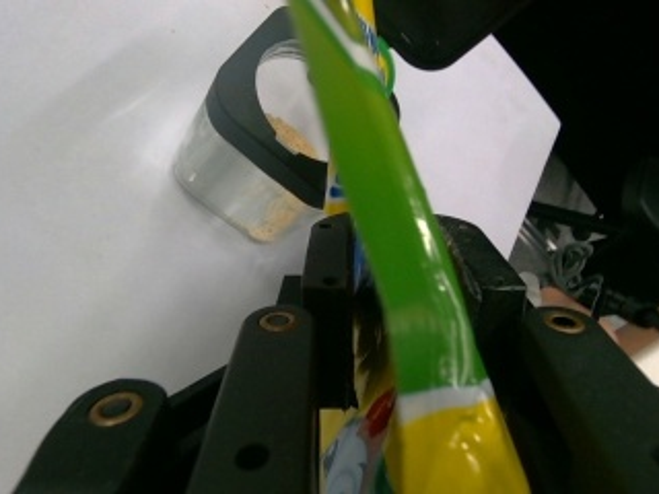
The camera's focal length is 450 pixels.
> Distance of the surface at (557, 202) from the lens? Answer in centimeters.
It's about 146.0 centimeters away.
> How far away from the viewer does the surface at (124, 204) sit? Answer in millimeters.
Approximately 219 millimeters.
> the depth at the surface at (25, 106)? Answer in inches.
Somewhere near 8.2 inches.
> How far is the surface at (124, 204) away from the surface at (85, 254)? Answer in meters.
About 0.029 meters, straight-line.
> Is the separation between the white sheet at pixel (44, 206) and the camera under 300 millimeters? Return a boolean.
True
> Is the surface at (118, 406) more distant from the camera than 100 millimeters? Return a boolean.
False
